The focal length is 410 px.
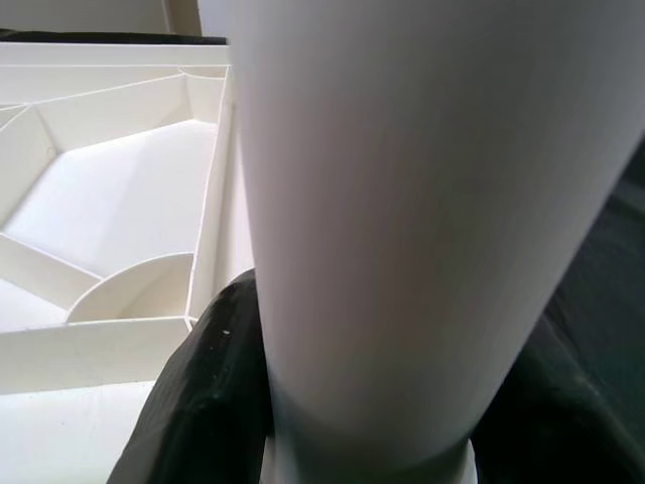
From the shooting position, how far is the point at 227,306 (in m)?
0.067

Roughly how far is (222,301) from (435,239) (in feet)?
0.125

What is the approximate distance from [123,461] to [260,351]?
2.3cm

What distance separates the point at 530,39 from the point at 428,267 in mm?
27

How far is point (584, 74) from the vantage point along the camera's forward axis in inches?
1.60

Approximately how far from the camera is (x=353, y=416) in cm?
5.6

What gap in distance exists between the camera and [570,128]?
4.4 cm

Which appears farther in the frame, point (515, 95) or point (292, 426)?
point (292, 426)

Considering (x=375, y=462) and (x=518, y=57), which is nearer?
(x=518, y=57)

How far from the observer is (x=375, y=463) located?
6.0 cm

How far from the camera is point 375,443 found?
0.190 ft

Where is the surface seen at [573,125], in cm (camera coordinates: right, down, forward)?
(2.7, -1.2, 4.4)

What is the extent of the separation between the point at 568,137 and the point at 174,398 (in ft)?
0.193

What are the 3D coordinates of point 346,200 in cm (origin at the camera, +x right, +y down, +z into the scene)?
(0.3, -0.5, 4.9)

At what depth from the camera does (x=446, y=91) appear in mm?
41

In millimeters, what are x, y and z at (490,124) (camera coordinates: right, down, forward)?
(18, -12, 43)

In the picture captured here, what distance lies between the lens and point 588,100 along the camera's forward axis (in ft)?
0.139

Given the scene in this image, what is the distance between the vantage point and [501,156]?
4.5cm
